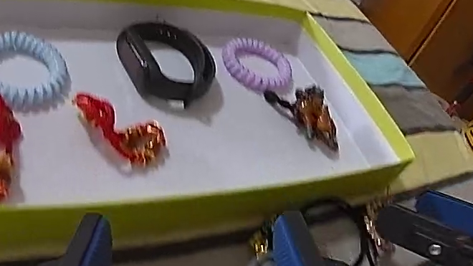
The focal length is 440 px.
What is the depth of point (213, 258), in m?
0.193
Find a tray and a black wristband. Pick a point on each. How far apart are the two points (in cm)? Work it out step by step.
Tray: at (234, 165), depth ≈ 23.5 cm
Black wristband: at (135, 55), depth ≈ 24.6 cm
Difference in the image plane ≈ 8.2 cm
Depth difference = 24.6 - 23.5 = 1.1 cm
Total distance = √(difference in the image plane² + depth difference²) = √(8.2² + 1.1²) = 8.3 cm
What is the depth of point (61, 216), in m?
0.152
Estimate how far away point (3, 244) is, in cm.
15.6
